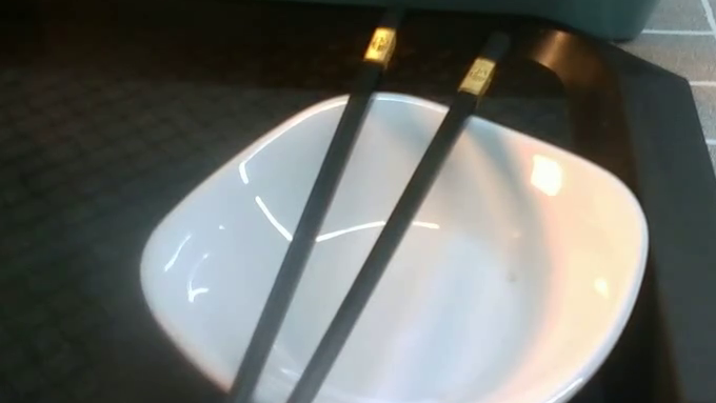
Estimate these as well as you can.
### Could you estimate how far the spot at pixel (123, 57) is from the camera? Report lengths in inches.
about 15.6 inches

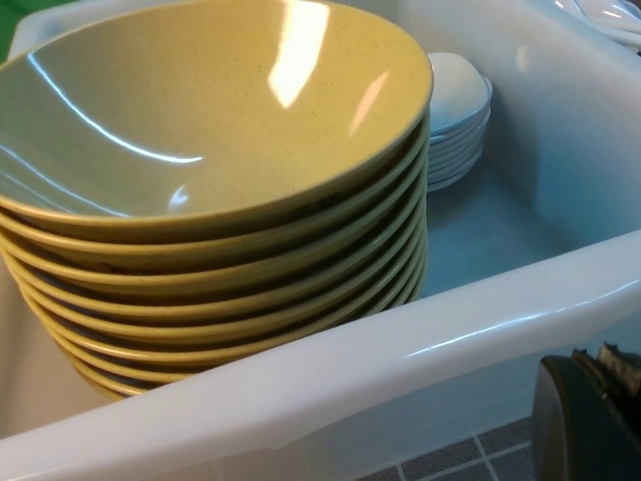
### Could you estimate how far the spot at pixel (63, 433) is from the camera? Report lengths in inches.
about 8.7 inches

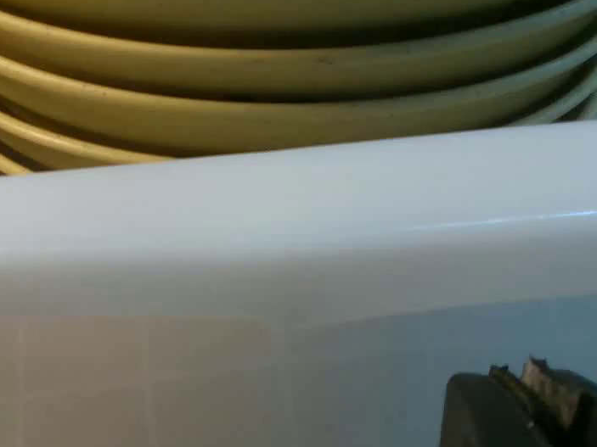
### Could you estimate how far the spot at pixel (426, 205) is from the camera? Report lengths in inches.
about 5.1 inches

